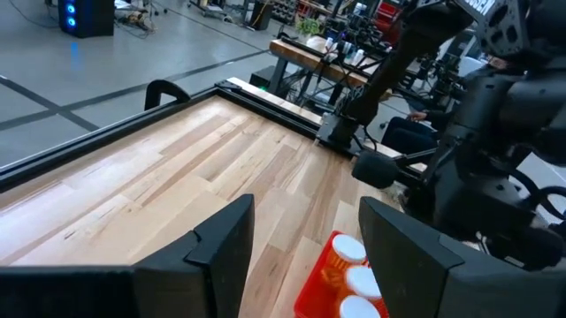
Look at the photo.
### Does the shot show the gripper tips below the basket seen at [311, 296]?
No.

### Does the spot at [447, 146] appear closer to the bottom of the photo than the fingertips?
No.

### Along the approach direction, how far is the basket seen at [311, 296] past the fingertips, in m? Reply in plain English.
The basket seen at [311, 296] lies ahead of the gripper tips, along the gripper axis, by 0.156 m.

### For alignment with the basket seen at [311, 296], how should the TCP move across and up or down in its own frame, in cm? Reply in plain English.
The sideways and vertical offset from the gripper's axis to the basket seen at [311, 296] is 2.0 cm right and 20.0 cm down.

